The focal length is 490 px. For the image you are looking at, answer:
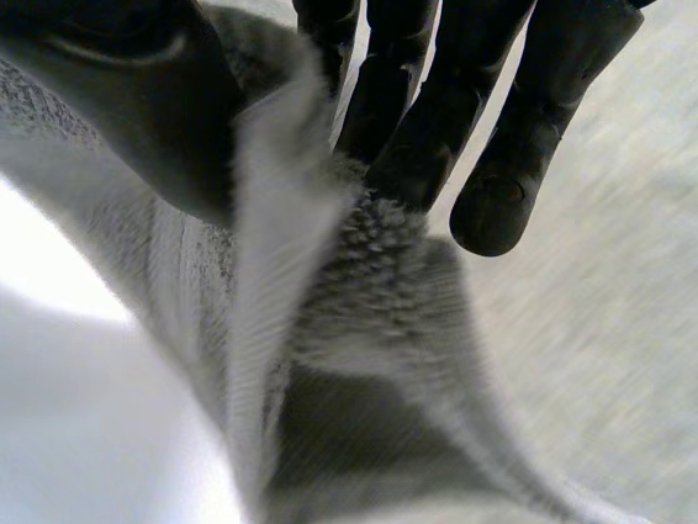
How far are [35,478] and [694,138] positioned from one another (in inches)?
28.22

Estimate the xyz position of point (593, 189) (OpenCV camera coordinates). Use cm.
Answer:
(27.9, -8.3, 55.9)

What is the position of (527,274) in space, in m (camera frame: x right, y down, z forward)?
(0.205, 0.014, 0.565)

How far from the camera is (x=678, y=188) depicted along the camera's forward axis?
0.54m

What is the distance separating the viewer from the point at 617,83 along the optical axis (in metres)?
0.57

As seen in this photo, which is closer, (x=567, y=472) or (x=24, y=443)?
(x=24, y=443)

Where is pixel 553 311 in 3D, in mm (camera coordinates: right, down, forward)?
(228, 55, 551)

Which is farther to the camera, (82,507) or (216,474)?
(216,474)

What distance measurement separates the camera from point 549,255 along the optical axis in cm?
56.1

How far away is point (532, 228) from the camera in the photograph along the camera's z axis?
1.872 feet

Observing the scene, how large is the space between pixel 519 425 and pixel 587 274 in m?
0.18

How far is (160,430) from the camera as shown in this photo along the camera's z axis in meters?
0.53

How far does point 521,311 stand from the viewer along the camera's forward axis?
0.56 meters

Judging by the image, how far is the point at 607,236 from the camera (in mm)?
549

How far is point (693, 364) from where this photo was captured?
50.8cm

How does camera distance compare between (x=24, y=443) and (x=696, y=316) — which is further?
(x=696, y=316)

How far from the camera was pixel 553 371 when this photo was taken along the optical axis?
1.778ft

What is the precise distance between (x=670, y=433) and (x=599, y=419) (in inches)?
2.55

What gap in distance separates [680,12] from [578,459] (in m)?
0.52

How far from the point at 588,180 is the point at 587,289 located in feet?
0.41

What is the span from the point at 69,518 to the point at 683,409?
22.61 inches
